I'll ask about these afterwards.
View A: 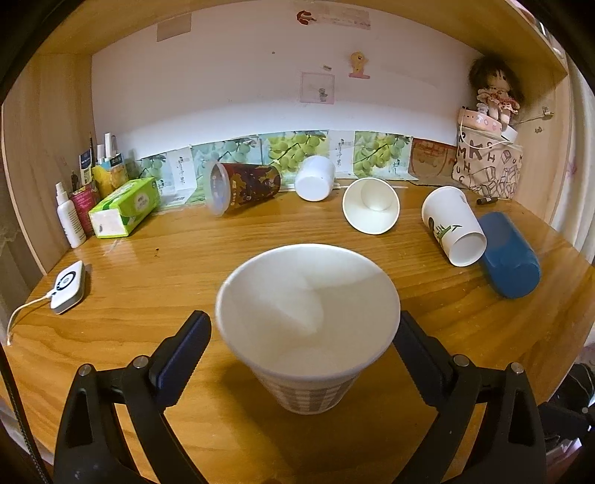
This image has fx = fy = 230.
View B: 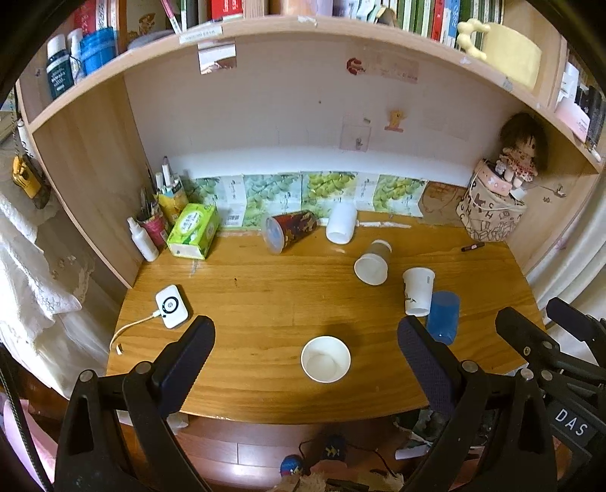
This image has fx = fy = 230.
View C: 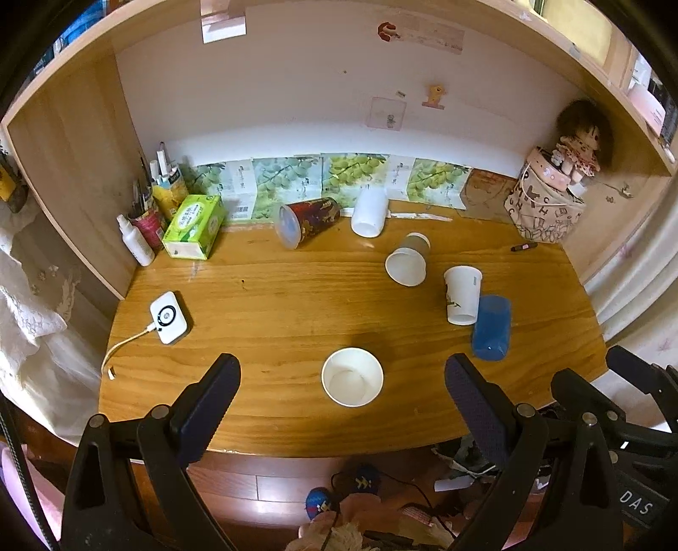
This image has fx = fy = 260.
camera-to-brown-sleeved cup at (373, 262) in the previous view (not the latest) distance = 458 millimetres
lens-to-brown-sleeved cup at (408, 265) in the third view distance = 434 millimetres
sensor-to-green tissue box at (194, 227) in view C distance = 426 millimetres
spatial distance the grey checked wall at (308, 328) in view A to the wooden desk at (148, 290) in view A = 187 millimetres
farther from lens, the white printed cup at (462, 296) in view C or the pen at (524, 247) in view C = the pen
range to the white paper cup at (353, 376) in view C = 308 millimetres
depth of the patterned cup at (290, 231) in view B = 497 millimetres
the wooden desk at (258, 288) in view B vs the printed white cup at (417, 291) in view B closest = the printed white cup
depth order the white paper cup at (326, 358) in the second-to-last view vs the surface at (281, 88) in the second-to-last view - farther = the surface at (281, 88) in the second-to-last view
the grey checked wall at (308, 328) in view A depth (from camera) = 119 millimetres
